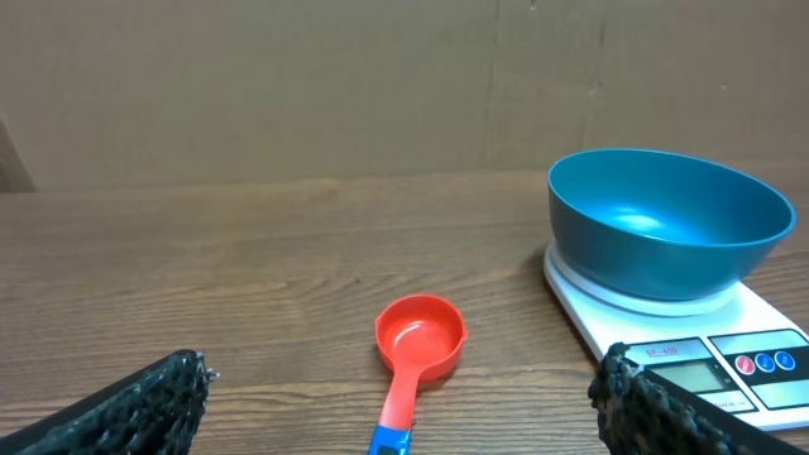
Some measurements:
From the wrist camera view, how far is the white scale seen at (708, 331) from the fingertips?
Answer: 30.1 cm.
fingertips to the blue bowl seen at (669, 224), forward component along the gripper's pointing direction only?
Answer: 27.5 cm.
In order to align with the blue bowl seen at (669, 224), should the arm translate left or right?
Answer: Right.
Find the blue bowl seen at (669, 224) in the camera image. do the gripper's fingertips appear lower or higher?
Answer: Lower.
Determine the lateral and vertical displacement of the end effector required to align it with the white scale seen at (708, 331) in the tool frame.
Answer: Right: 22.0 cm / down: 12.5 cm.
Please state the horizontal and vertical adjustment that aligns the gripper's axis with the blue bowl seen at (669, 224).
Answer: Right: 24.6 cm / down: 9.2 cm.
